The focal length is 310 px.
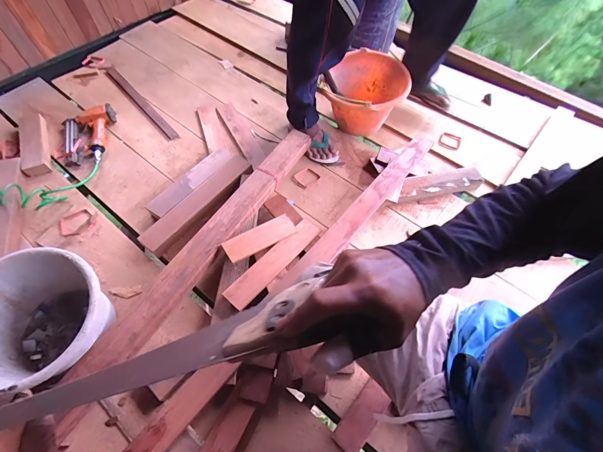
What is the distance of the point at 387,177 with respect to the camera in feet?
3.16

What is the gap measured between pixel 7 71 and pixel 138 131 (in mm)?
679

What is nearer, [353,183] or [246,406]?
[246,406]

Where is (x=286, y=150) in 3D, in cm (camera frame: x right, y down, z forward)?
(-4.9, -24.7, 100.2)

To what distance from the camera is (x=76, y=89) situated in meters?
1.27

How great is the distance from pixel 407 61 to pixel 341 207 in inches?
50.23

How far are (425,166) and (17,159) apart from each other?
4.606 ft

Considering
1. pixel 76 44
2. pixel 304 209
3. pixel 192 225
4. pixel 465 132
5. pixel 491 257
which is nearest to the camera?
pixel 491 257

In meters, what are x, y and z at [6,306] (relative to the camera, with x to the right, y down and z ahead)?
(-0.671, 0.182, 0.700)

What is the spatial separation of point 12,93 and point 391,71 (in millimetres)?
1517

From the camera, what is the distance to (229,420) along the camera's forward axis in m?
0.68

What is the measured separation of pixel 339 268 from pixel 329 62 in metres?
0.79

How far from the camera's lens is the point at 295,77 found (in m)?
0.94

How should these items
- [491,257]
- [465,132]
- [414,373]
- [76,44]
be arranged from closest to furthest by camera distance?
[491,257] < [414,373] < [465,132] < [76,44]

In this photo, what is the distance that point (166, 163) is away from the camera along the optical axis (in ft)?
3.56

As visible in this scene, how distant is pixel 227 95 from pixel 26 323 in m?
1.00

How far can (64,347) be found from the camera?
72.6 cm

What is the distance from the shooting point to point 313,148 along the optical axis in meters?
1.10

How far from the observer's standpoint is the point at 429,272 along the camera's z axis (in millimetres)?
284

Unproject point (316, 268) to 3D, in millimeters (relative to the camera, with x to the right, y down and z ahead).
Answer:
(32, 91, 654)

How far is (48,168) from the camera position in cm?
104.3

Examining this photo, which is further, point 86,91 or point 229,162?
point 86,91
